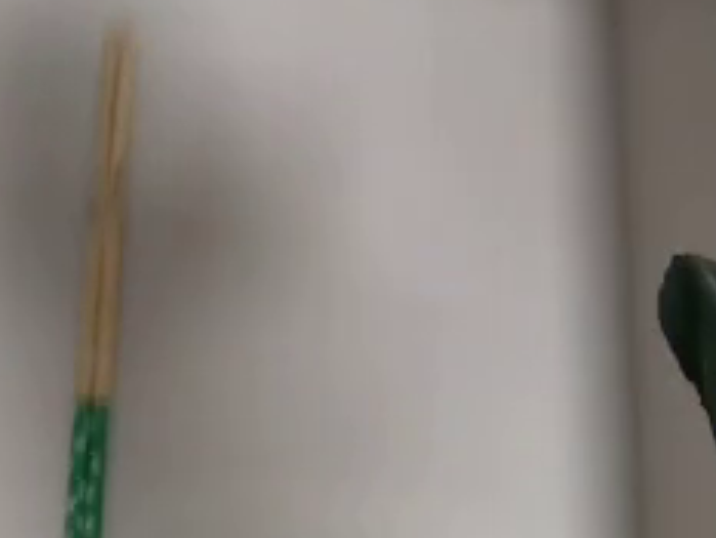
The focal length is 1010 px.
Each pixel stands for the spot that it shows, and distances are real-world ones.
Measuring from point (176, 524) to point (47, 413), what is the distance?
0.069m

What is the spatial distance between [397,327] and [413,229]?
4.2 cm

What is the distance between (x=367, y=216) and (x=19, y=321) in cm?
15.2

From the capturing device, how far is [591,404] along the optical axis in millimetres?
417

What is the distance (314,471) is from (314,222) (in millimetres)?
104

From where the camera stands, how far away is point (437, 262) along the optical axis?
428 mm

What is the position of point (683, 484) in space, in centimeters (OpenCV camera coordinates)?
(10.9, 7.4, 35.8)

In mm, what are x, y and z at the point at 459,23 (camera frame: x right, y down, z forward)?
(42, -106, 448)

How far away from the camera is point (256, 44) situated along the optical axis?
1.449 feet

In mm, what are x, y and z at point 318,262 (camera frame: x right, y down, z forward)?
(-18, -2, 424)

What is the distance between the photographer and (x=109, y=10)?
0.438 m

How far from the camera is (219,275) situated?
1.372ft

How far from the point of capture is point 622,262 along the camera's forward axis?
428mm

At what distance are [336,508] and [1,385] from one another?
0.474 feet

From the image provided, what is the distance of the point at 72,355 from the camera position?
1.322 ft

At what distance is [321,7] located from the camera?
44.6 centimetres

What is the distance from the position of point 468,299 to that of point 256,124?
0.116m

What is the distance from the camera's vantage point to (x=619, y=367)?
422mm
